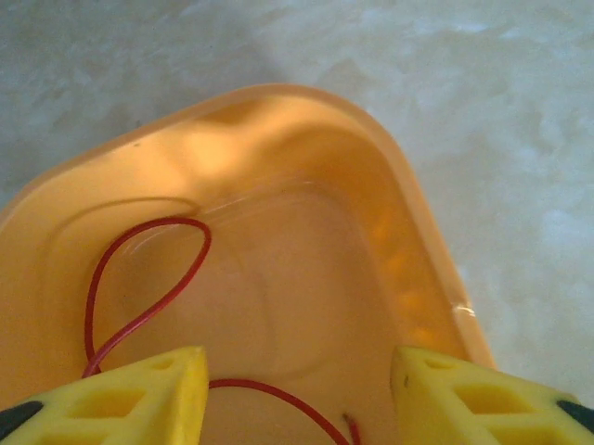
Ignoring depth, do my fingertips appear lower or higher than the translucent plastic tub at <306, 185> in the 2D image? lower
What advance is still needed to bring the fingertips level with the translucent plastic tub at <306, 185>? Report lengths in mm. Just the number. 98
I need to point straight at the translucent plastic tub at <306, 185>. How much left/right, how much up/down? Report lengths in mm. 4 right, then 14 up
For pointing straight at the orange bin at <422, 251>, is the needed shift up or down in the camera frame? up
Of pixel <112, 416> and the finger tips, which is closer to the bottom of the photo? pixel <112, 416>
